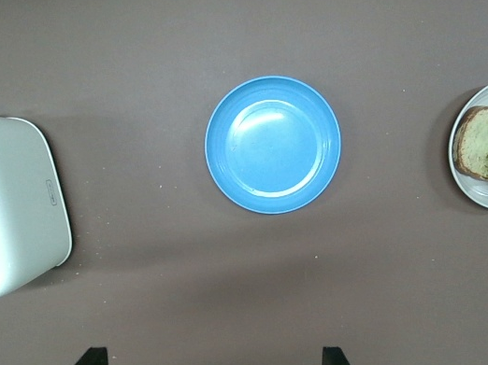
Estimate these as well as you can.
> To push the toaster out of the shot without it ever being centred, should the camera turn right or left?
right
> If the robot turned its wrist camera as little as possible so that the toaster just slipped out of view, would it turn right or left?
right
